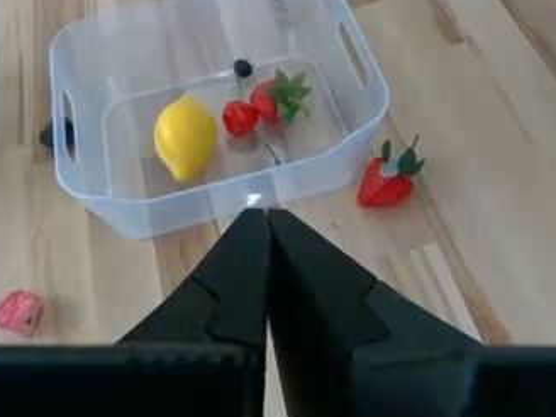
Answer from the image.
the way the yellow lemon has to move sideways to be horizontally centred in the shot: right.
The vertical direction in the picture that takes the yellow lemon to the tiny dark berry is up.
